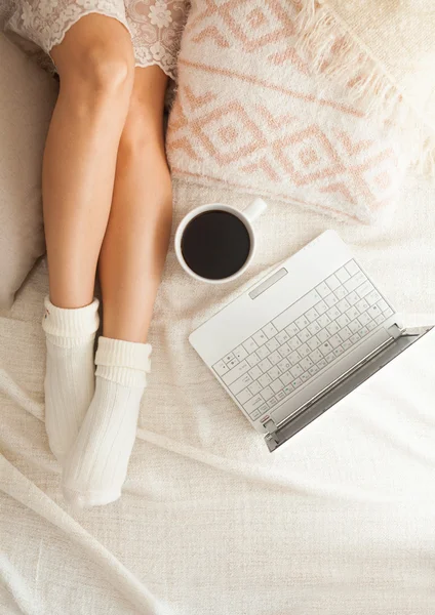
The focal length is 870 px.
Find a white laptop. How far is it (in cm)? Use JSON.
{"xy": [302, 339], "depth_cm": 124.4}
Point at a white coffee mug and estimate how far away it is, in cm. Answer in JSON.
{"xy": [241, 215], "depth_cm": 118.7}
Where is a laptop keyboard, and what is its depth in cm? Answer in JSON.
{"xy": [302, 340], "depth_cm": 124.3}
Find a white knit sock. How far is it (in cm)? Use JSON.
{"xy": [108, 425], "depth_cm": 118.6}
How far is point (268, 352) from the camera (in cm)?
123.7
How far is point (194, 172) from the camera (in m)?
1.23
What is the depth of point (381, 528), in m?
1.25
